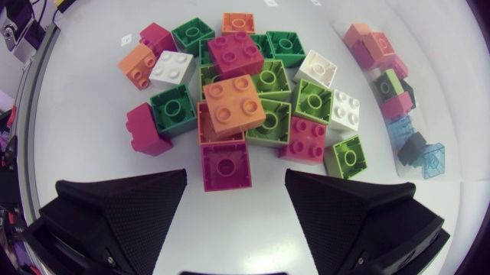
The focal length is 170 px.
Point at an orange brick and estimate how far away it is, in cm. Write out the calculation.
Position in the image: (237, 113)
Edges: (210, 112), (258, 99)
Size in pixels = √((258 − 210)² + (112 − 99)²) = 50 px
True size ≈ 2.9 cm
Distance from the camera = focal length × true size ÷ size in pixels = 170 × 2.9 ÷ 50 = 9.9 cm
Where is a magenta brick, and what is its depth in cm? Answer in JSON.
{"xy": [303, 151], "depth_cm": 12.1}
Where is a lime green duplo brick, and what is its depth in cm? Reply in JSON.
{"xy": [344, 160], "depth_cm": 11.9}
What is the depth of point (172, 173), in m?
0.09
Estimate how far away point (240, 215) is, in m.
0.13
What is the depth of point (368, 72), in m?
0.16
